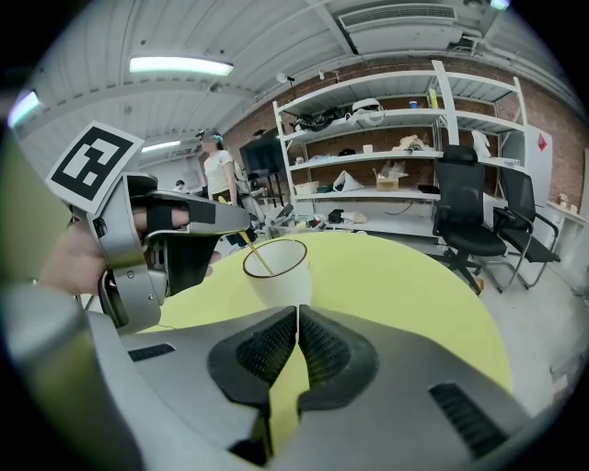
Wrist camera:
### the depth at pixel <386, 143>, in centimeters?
161.4 cm

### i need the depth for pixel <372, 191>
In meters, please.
1.526 m

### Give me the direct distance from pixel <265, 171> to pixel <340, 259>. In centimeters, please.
273.4 cm

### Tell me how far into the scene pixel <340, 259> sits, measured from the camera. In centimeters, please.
29.8 cm

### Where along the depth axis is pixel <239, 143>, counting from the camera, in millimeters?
3152 mm

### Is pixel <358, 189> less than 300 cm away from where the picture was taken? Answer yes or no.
yes

